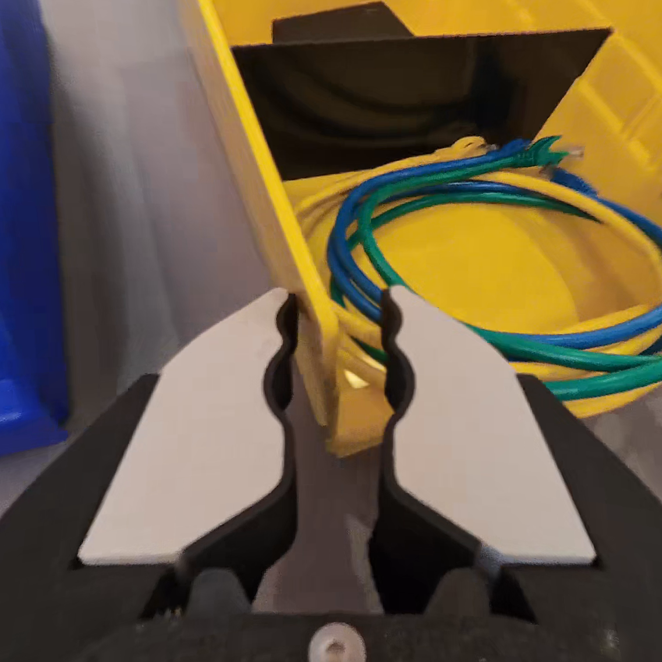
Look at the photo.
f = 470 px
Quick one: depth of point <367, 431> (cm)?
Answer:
15.0
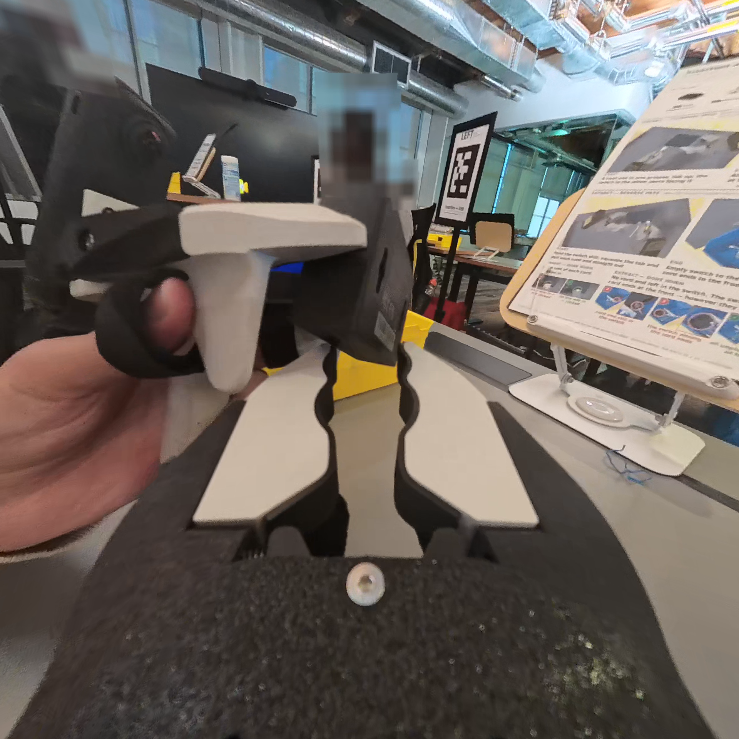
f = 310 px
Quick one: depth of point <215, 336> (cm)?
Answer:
10.6
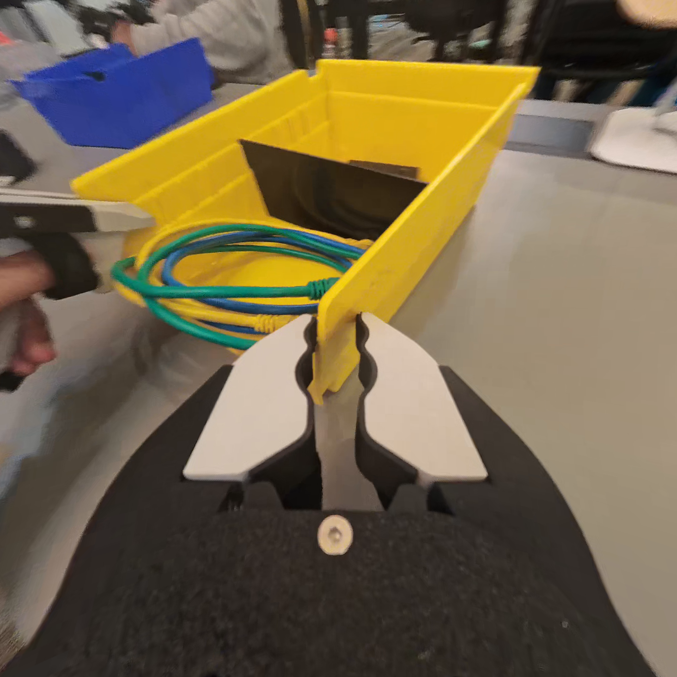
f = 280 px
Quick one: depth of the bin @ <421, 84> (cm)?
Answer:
26.8
